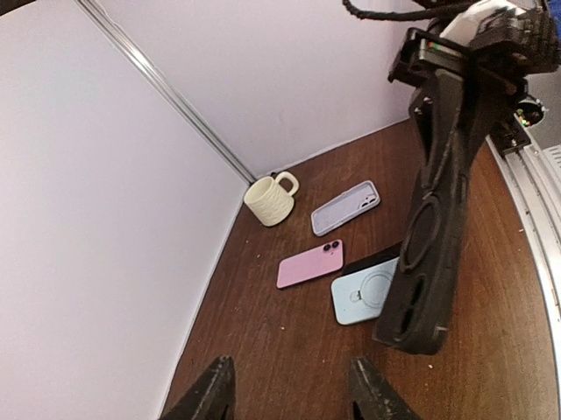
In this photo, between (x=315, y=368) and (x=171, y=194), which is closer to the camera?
(x=315, y=368)

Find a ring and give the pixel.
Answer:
(363, 293)

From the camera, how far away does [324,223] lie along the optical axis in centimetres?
60.8

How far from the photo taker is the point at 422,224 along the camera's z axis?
0.597ft

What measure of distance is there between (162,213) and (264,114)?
1.352 feet

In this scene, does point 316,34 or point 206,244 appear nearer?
point 316,34

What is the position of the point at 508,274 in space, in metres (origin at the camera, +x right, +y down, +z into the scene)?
(0.291, 0.073, 0.311)

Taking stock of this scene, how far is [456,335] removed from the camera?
1.021ft

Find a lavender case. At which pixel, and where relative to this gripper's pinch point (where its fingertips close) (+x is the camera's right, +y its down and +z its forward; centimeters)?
(345, 208), offset (11.7, -7.4, 50.5)

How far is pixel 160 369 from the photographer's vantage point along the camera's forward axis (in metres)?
0.586

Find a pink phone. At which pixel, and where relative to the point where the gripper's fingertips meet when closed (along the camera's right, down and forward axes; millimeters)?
(309,263), offset (40, 32, 463)

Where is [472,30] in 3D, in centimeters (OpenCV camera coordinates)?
(10.9, -11.3, 12.7)

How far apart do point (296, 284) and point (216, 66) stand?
0.636 meters

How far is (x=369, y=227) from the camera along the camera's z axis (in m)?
0.529

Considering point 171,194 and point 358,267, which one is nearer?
point 358,267

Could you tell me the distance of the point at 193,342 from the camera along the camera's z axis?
0.621 metres

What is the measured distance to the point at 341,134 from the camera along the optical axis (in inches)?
32.58

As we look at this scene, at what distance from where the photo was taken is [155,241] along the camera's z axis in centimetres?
68.7

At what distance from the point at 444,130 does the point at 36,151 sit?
0.741 metres

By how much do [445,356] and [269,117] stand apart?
2.505 ft
